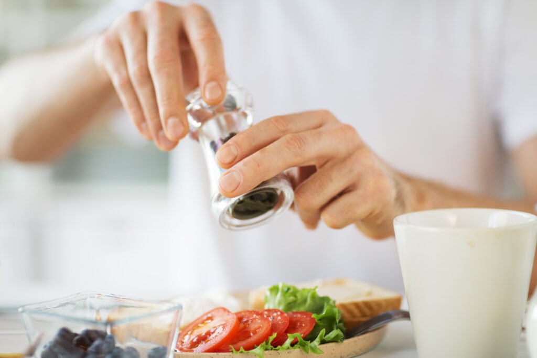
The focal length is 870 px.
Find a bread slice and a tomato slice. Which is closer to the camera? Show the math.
Bread slice: pixel (345, 299), depth ≈ 68.9 cm
Tomato slice: pixel (208, 332), depth ≈ 59.6 cm
Comparison: 59.6 < 68.9
Answer: tomato slice
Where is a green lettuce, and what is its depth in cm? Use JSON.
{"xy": [310, 305], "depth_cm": 64.4}
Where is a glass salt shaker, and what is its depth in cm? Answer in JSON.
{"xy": [213, 139], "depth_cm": 64.8}
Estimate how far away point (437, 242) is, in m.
0.535
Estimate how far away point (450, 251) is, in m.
0.533
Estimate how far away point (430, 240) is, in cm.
53.6
